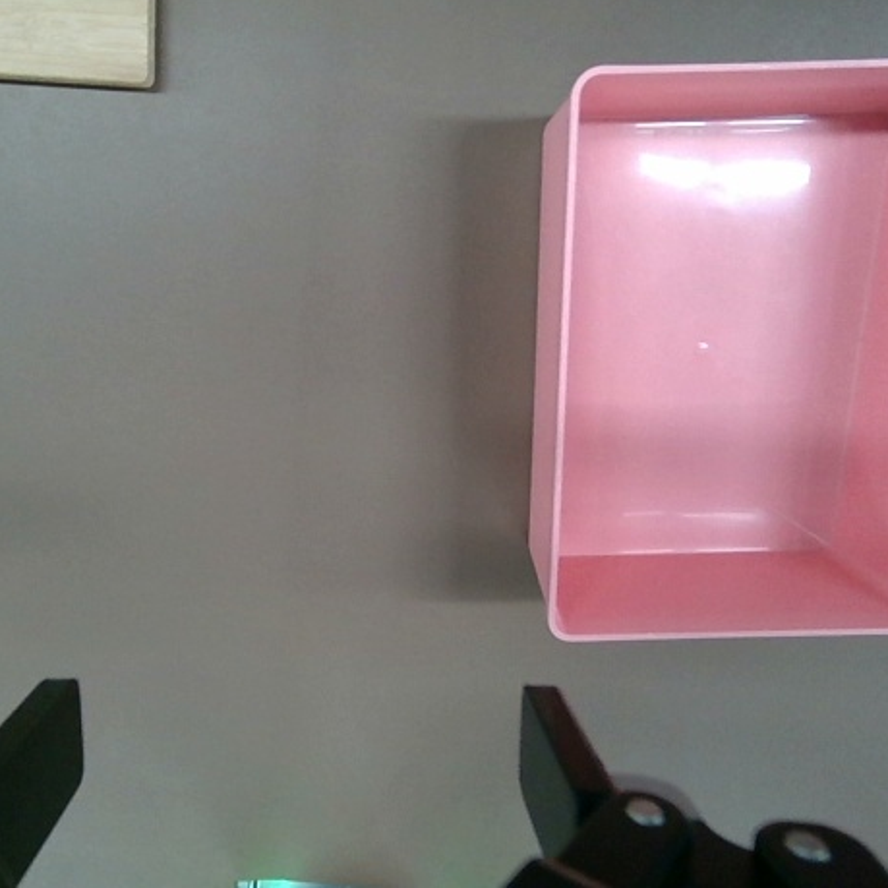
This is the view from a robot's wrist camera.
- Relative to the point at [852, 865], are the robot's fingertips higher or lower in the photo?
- higher
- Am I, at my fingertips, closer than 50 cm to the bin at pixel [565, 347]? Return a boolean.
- true
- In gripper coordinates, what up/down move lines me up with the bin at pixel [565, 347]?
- up by 7.4 cm
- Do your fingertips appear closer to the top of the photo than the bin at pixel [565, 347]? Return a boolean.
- false
